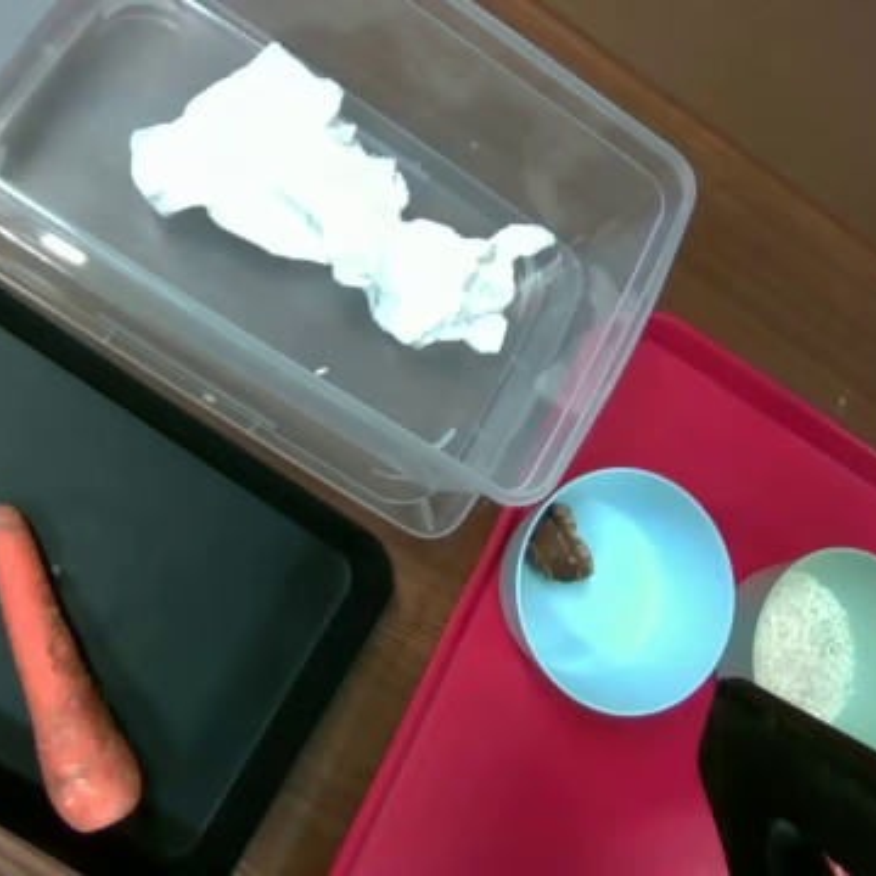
[request] Is the straight-line distance between the gripper's fingertips and the rice at most 300mm? True or false?
[reply] false
[request] Should a helper move the light-blue bowl near (x=624, y=633) left or right, as seen here, to put it in line with the gripper?
[reply] left
[request] To decrease the distance from the red serving tray near (x=531, y=787), which vertical direction in the image should the gripper take?
[reply] down
